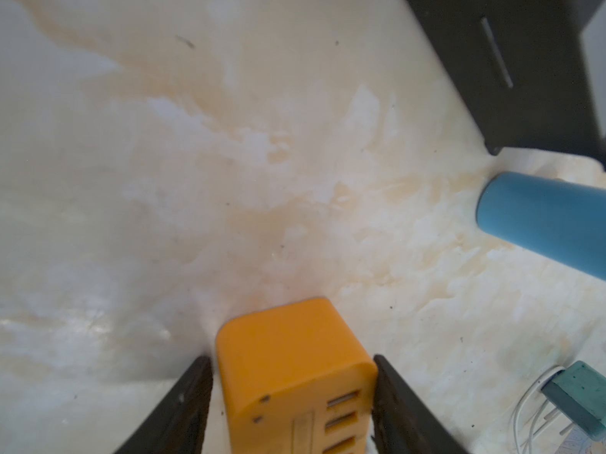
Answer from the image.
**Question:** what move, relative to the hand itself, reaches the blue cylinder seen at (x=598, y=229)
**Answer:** Right 10cm, up 5cm, forward 1cm.

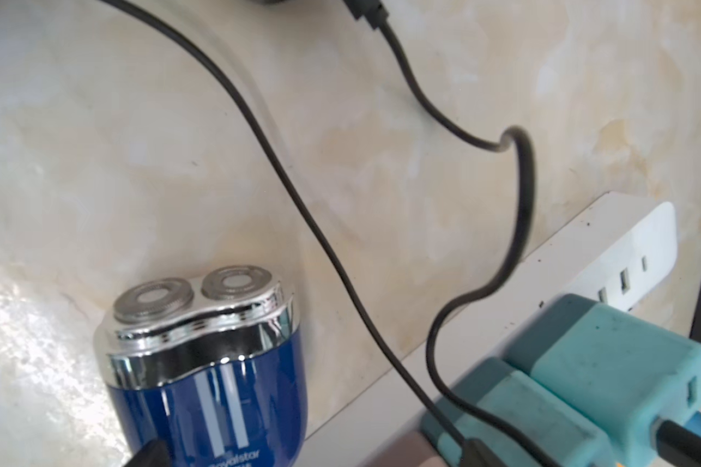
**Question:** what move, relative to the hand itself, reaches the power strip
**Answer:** Right 12cm, up 2cm, forward 8cm.

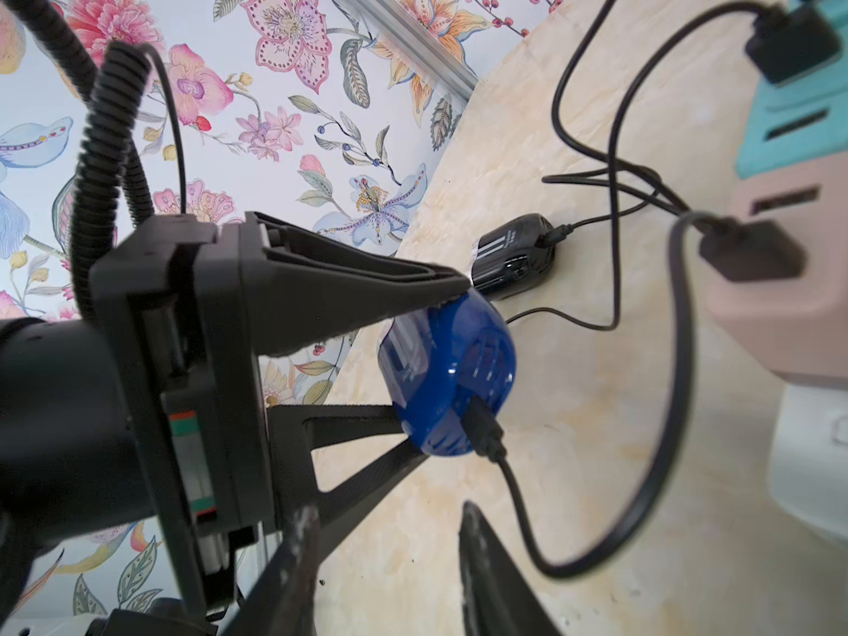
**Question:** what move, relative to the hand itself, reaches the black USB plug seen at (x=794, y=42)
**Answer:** Right 11cm, up 10cm, forward 6cm.

